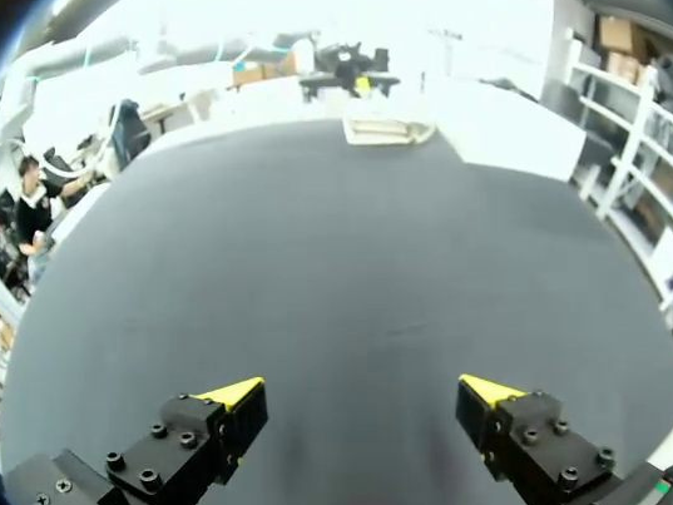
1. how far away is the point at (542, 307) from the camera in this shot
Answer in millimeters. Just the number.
227
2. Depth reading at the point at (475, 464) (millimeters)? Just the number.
131
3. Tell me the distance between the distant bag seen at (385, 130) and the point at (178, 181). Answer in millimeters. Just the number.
466
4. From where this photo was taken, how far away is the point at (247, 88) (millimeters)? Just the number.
2041
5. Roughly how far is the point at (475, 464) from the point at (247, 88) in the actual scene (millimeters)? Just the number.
2724
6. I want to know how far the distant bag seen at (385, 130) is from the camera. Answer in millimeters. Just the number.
560
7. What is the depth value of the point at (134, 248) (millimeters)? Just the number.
337
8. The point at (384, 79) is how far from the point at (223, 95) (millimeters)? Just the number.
1502
